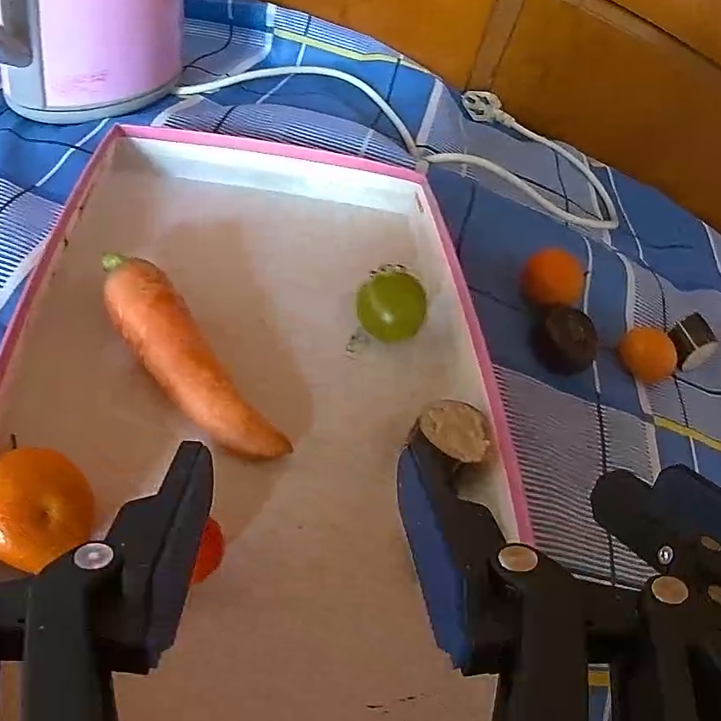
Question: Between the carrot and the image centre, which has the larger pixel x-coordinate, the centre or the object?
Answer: the centre

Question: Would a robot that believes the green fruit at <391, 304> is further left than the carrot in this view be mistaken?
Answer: yes

